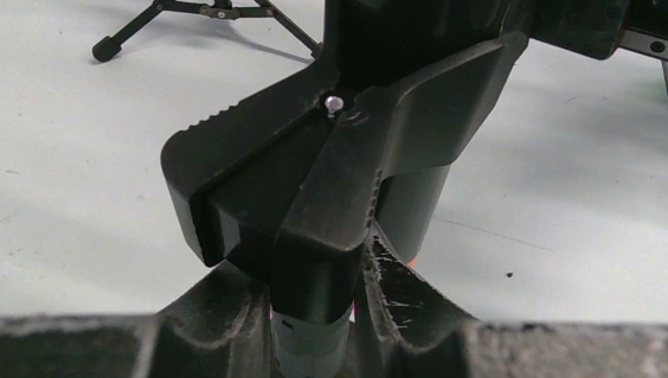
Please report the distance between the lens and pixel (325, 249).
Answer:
The depth of pixel (325, 249) is 7.7 centimetres.
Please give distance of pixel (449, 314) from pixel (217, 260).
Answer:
Between pixel (449, 314) and pixel (217, 260), the distance is 4.4 centimetres.
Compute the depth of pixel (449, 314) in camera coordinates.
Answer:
The distance between the lens and pixel (449, 314) is 7.8 centimetres.
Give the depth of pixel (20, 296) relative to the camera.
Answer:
The z-distance from the camera to pixel (20, 296) is 30.2 centimetres.
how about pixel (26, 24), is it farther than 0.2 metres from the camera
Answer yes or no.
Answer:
Yes.
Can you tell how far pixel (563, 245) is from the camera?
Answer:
Pixel (563, 245) appears at a camera distance of 33.7 centimetres.
